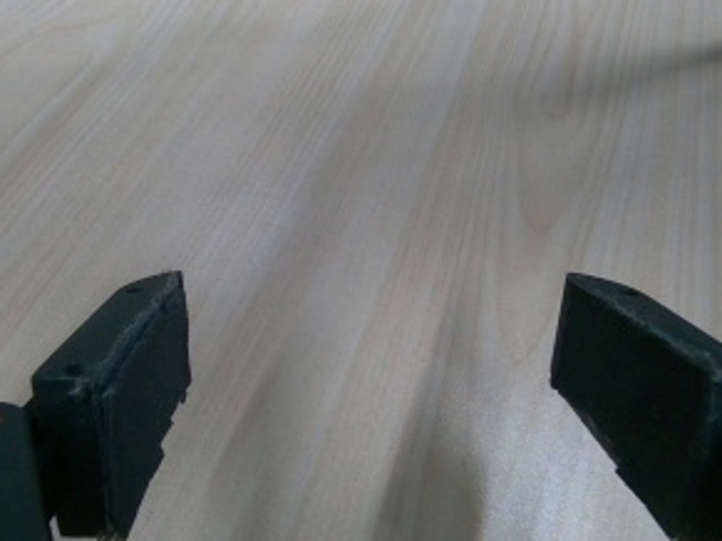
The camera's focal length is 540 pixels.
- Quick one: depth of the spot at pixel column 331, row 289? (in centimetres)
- roughly 14.6 centimetres
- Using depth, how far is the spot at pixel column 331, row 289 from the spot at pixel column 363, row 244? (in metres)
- roughly 0.018 metres
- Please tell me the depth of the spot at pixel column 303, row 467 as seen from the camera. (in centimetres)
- roughly 12.1 centimetres
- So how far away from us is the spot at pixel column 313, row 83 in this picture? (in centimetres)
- roughly 18.9 centimetres
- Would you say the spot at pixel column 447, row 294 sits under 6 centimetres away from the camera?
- no
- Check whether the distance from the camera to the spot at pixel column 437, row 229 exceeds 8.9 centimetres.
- yes
